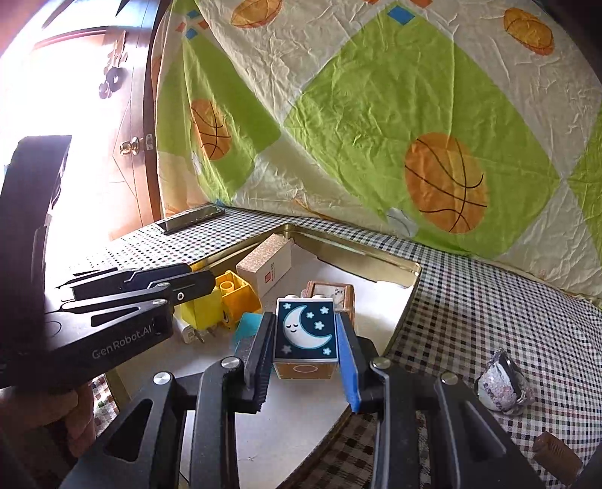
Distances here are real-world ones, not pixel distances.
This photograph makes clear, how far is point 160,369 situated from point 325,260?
0.246 metres

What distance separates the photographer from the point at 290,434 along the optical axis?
0.122m

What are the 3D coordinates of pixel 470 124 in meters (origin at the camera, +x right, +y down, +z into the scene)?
(0.259, -0.209, 0.243)

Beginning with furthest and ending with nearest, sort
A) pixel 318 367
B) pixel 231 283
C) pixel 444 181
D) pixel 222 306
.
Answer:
pixel 444 181 → pixel 231 283 → pixel 222 306 → pixel 318 367

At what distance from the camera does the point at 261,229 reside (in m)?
0.442

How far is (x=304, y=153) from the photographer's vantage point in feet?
1.360

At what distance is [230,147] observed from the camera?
18.40 inches

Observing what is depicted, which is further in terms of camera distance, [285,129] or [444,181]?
[285,129]

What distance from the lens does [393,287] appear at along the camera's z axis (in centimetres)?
26.4

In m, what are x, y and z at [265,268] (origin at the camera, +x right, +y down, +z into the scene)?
(-0.041, 0.010, 0.243)

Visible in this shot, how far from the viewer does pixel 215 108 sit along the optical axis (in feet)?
1.406

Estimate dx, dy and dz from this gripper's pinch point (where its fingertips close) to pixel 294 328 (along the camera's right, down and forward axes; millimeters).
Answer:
(-6, -2, -17)

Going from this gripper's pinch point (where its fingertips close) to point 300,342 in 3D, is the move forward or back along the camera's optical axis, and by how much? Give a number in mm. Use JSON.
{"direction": "back", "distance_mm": 23}

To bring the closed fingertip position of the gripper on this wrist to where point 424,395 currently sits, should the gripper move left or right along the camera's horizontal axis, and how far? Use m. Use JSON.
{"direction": "right", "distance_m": 0.041}

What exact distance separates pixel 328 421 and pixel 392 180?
0.352m

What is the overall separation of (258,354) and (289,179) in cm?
42.4

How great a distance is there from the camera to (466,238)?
1.078 ft

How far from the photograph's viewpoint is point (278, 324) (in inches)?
4.49

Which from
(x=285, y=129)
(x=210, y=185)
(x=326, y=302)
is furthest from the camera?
(x=210, y=185)

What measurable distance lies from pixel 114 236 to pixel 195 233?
0.929m

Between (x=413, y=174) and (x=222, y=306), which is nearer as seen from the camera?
(x=222, y=306)

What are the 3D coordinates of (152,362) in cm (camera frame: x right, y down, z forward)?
(-13.3, 9.1, 15.6)

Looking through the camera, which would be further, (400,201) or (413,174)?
(400,201)

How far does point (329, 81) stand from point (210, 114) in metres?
0.297

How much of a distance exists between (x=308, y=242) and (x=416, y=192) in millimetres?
198

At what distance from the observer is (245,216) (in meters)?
0.512

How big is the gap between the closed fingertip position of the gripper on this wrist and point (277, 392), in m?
0.071
